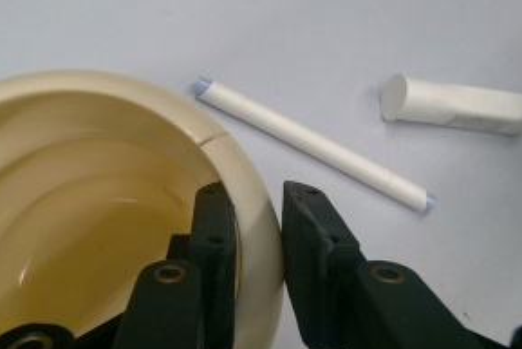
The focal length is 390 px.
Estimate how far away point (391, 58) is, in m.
0.251
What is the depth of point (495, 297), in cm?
21.4
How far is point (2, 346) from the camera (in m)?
0.060
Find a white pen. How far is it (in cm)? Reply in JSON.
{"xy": [215, 94], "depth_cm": 21.1}
